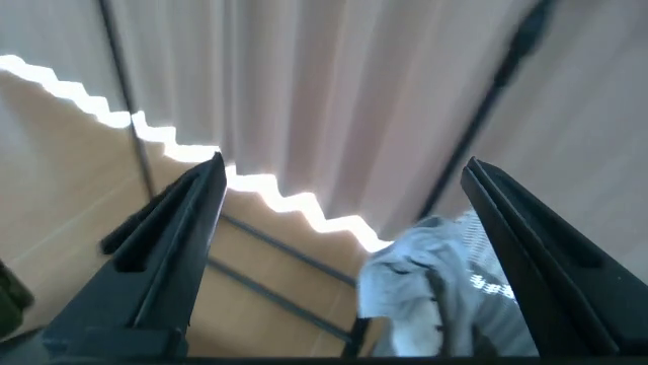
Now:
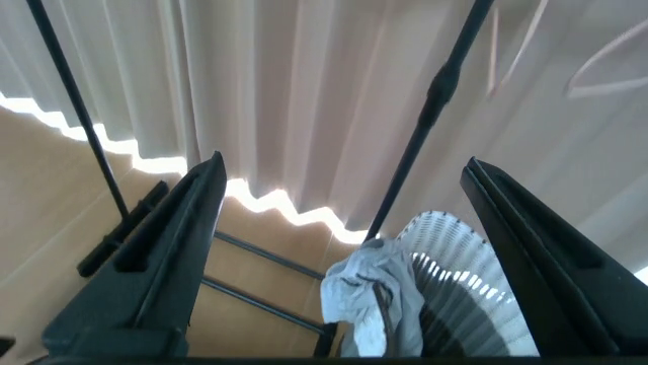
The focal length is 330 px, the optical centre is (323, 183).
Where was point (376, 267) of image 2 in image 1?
[429, 251]
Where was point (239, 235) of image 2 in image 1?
[265, 230]
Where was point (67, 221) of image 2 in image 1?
[94, 200]
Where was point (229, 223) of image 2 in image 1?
[256, 217]
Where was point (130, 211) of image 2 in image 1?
[156, 194]
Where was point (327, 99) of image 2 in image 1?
[372, 86]
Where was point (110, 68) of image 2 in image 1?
[155, 49]
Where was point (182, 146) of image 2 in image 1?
[217, 136]
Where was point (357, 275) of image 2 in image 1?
[407, 258]
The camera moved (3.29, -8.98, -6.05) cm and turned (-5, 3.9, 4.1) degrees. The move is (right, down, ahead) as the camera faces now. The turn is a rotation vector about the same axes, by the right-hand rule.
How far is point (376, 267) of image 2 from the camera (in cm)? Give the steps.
In image 1: (429, 251)
Lens distortion: small
With the camera's turn undone = (429, 251) rotated by (5, -3.9, -4.1) degrees = (407, 214)
Shift in y = 214 - 267 = -53 px
Pixels from centre = 214 - 183 = 31 px
Depth = (focal length · move down - pixels from centre · move ahead) / shift = (330 · (-8.98) - 31 · (-6.05)) / (-53) = (-2963.4 - (-187.55)) / (-53) = -2775.85 / (-53) = 52.4 cm
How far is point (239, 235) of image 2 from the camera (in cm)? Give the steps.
In image 1: (265, 230)
Lens distortion: small
With the camera's turn undone = (265, 230) rotated by (5, -3.9, -4.1) degrees = (245, 206)
Shift in y = 206 - 235 = -29 px
Pixels from centre = 206 - 183 = 23 px
Depth = (focal length · move down - pixels from centre · move ahead) / shift = (330 · (-8.98) - 23 · (-6.05)) / (-29) = (-2963.4 - (-139.15)) / (-29) = -2824.25 / (-29) = 97.4 cm
